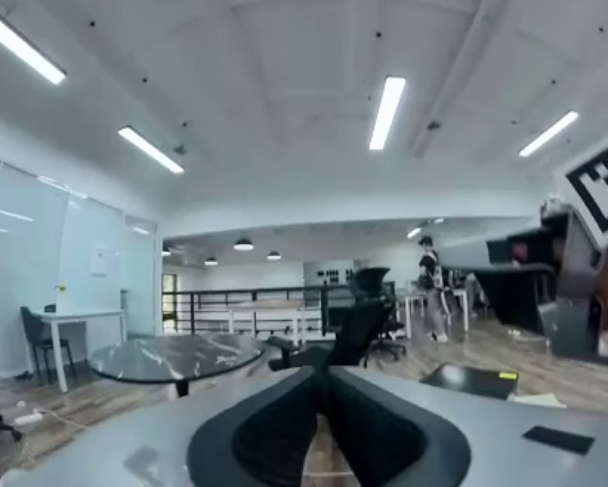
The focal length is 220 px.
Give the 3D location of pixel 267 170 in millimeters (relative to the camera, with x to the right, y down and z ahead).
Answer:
(-727, -1423, 4271)

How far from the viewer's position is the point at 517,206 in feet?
11.68

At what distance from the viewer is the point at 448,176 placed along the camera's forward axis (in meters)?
3.87

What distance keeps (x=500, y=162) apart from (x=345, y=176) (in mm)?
3583

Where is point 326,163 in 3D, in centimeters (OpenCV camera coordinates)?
(41.7, -154.7, 417.8)

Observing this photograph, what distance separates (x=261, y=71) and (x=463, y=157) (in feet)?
13.58

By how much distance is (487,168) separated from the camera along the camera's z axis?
149.14 inches

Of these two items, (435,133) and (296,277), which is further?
(296,277)

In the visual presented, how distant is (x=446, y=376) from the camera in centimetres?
85.6

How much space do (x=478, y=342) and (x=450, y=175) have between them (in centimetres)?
315.7

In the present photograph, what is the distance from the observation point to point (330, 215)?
13.101ft

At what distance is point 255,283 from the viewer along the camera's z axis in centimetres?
497.5

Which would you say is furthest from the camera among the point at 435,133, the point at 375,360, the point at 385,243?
the point at 385,243

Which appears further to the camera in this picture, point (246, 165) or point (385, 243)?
point (385, 243)

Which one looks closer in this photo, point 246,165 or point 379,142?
point 379,142

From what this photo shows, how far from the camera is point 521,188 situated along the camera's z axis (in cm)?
359.5

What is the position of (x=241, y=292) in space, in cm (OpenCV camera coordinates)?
(-114.1, 88.4, 395.2)

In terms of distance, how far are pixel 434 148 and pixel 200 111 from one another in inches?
165.47

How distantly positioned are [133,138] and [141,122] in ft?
3.00

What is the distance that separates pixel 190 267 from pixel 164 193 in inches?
70.01

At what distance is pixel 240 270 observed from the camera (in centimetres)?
503.8

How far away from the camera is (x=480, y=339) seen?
260.6 cm

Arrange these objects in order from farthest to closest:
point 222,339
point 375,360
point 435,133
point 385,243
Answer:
point 385,243 → point 435,133 → point 375,360 → point 222,339
